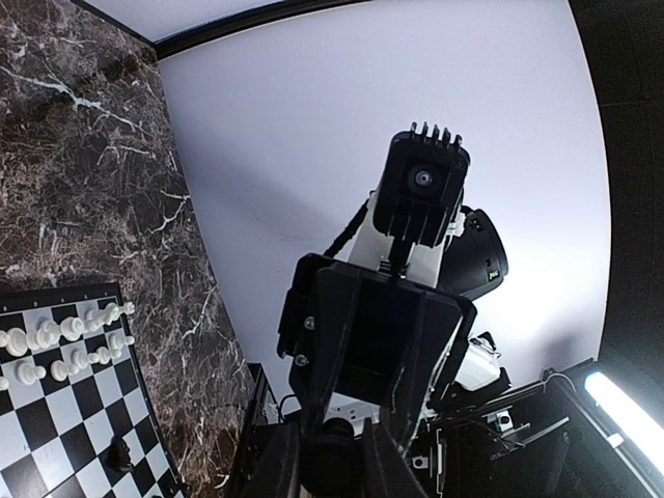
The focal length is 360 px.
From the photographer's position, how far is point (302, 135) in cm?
67.1

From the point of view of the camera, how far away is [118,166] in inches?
15.49

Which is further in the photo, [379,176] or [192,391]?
[379,176]

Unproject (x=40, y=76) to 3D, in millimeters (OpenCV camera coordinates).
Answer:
(-284, -175, 250)

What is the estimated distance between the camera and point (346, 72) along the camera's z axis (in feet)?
2.11

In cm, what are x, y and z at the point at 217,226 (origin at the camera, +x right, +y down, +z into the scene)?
(-21.6, -4.8, 70.7)

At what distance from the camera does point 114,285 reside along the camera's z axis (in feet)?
1.05

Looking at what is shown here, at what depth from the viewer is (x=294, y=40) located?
62.7 cm

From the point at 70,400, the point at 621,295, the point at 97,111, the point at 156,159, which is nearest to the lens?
the point at 70,400

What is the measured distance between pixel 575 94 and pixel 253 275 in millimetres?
855

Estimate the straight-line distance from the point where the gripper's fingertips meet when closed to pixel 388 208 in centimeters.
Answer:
10.6

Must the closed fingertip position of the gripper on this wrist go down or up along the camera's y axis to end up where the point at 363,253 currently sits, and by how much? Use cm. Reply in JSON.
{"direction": "up", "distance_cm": 5.2}

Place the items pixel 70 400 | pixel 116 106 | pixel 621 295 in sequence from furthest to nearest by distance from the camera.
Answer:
pixel 621 295
pixel 116 106
pixel 70 400

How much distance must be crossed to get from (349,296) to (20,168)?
0.29 metres

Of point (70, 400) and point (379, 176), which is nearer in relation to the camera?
point (70, 400)

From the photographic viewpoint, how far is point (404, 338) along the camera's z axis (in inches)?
7.01

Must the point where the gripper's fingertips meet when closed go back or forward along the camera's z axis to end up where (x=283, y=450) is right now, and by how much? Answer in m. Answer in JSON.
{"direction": "back", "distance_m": 0.017}

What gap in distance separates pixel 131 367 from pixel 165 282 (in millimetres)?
170

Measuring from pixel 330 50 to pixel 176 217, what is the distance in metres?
0.43

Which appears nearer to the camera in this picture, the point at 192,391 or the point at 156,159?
the point at 192,391

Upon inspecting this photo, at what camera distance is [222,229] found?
2.326ft

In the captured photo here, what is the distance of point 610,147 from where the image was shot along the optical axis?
971mm

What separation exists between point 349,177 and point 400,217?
54.1 centimetres

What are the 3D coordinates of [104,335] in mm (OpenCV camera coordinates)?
(-203, 79, 282)

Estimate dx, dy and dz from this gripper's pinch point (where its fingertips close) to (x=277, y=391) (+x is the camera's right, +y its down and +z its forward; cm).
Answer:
(-11.2, 28.7, 72.0)

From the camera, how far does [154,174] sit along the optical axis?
1.604ft

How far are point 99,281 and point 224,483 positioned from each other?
34.9 cm
